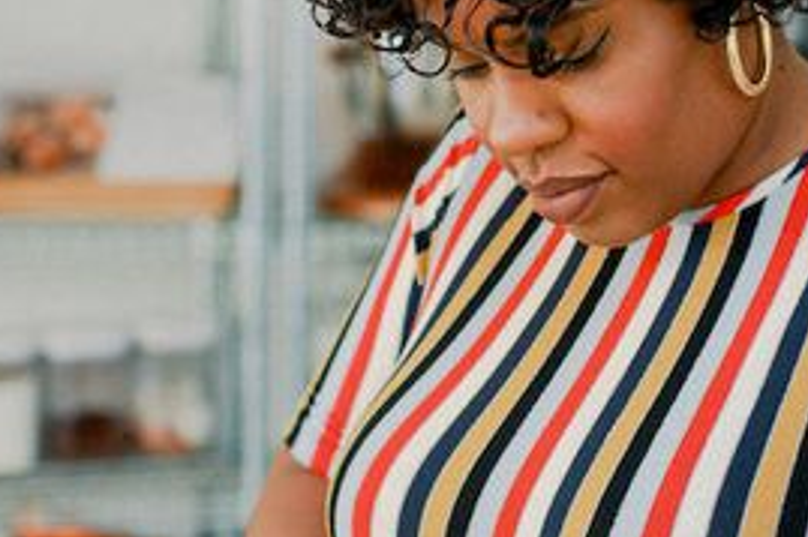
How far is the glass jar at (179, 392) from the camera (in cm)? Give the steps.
Endpoints: (175, 330), (174, 456)
Actual span ≈ 17.1 cm
Span in the image = sqrt((175 - 174)^2 + (456 - 330)^2) = 126 px
Focal length ≈ 2700 px
Distance from the camera = focal length * actual span / span in the image = 2700 * 17.1 / 126 = 366.4 cm
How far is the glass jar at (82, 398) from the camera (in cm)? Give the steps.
Endpoints: (86, 333), (86, 463)
Actual span ≈ 17.5 cm
Span in the image = 463 - 333 = 130 px
Distance from the camera = focal length * actual span / span in the image = 2700 * 17.5 / 130 = 363.5 cm
